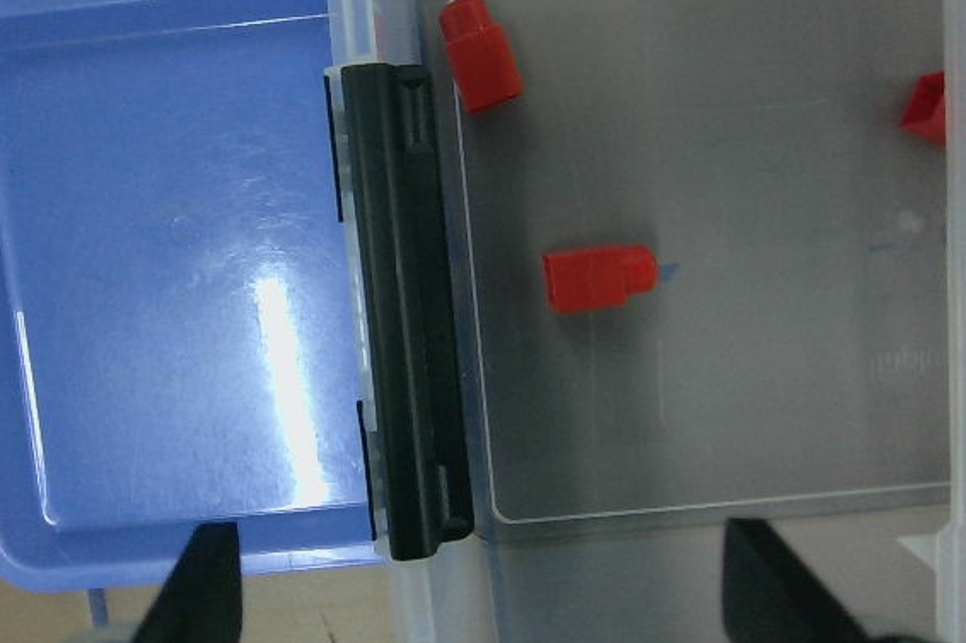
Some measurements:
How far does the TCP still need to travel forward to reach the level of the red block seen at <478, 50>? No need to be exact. 26 cm.
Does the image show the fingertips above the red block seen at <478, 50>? No.
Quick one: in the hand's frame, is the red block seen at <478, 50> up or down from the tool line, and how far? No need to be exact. Up 13 cm.
